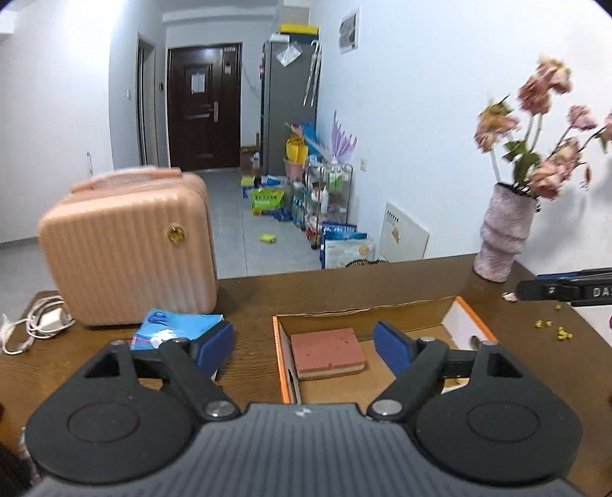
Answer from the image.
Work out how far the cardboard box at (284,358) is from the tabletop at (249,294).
0.7 ft.
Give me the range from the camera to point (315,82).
8.2 ft.
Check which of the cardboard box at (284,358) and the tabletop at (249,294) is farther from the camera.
The tabletop.
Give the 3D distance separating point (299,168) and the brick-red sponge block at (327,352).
7.6 ft.
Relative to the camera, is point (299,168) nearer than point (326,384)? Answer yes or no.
No.
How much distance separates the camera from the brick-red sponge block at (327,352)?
1.3 ft.
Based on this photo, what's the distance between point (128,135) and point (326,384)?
10.0 ft.
